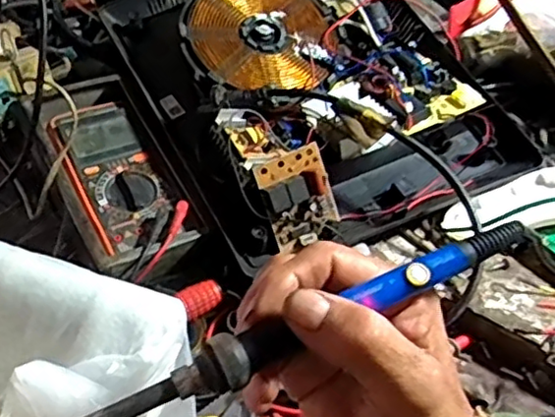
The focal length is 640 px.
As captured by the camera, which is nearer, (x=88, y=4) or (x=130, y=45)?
(x=130, y=45)

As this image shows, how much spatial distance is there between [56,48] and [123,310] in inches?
14.87

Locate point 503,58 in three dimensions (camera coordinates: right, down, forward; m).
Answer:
(0.224, -0.152, 0.679)

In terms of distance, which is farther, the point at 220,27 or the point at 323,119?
the point at 220,27

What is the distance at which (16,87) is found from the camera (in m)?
0.558

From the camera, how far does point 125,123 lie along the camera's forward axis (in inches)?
22.83

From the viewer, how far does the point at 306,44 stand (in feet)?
2.025

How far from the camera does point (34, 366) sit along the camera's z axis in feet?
1.024

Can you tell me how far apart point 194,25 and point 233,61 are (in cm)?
5.2

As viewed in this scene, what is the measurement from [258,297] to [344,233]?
280mm

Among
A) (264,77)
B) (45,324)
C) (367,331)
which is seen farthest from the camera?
(264,77)

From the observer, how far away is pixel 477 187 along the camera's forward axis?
580mm

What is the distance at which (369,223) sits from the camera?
54.5 centimetres

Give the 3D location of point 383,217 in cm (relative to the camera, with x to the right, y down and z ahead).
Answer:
(8.5, 0.7, 54.7)

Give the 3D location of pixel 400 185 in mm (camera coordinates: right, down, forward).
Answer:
(100, -20, 554)

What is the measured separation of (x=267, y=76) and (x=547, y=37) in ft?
1.071

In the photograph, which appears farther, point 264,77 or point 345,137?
point 264,77

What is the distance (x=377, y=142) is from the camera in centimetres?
53.9

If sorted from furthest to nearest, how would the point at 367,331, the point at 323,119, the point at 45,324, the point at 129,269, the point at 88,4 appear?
the point at 88,4 > the point at 323,119 > the point at 129,269 > the point at 45,324 > the point at 367,331

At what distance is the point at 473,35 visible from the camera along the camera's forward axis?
73.7cm

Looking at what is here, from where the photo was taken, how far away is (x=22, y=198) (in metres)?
0.613

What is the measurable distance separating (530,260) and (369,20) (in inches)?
10.73

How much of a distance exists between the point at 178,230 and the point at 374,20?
297 millimetres
